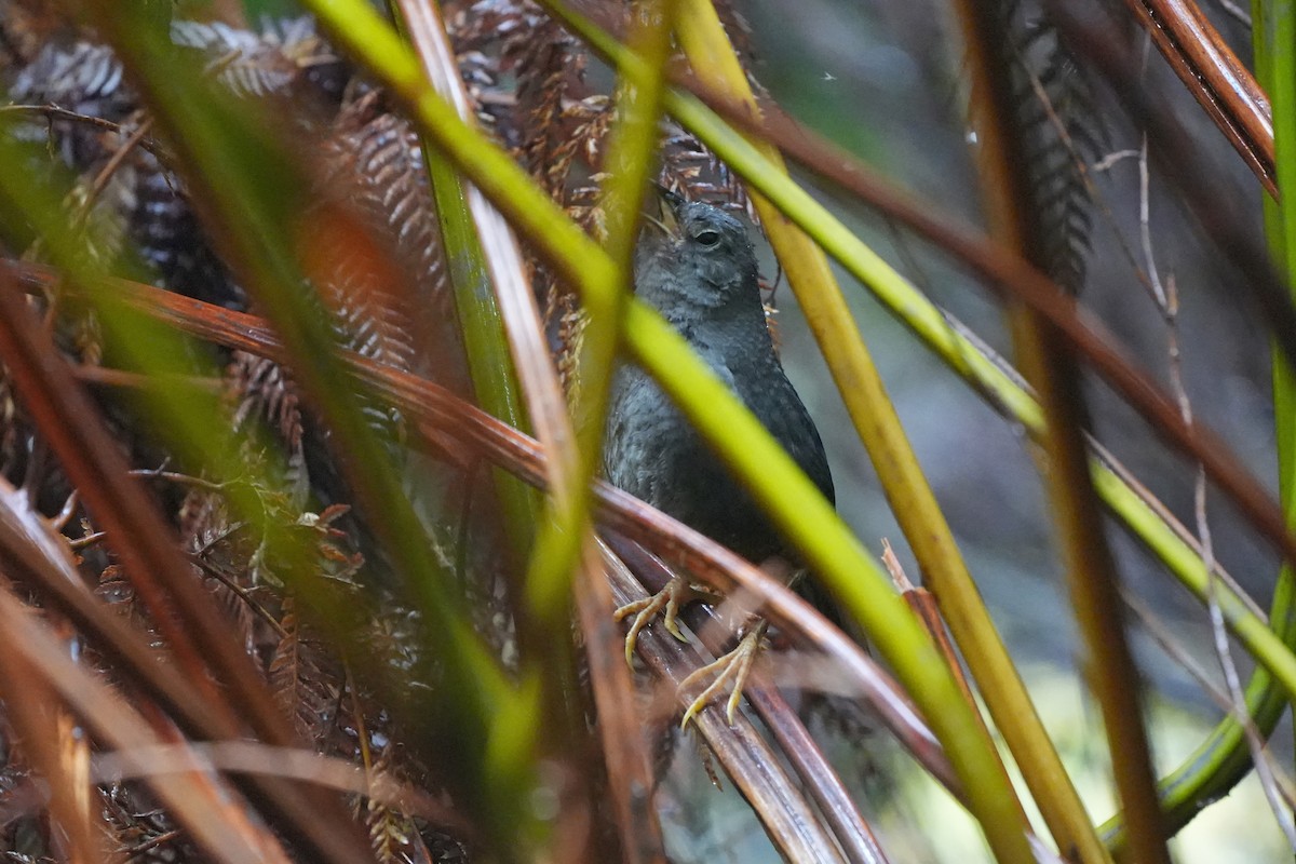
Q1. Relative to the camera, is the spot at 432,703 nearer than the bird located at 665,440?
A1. yes

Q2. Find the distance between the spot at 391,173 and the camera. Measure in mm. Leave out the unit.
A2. 268

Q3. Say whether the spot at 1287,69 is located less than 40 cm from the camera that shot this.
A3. yes

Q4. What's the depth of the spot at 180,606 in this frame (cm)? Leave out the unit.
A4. 14.8

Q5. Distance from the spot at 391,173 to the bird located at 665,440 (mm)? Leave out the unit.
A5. 61

